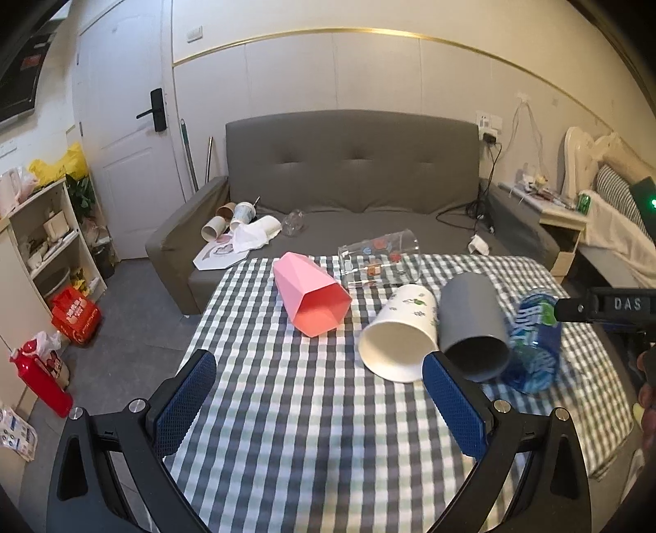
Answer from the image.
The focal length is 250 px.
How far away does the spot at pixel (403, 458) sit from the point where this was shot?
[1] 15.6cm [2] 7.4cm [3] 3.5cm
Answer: [1]
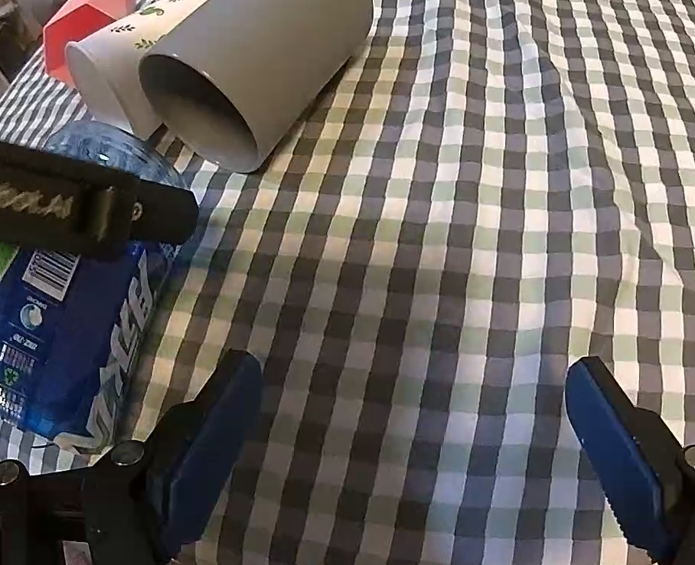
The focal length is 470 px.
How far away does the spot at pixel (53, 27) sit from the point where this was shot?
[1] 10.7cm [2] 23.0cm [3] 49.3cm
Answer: [2]
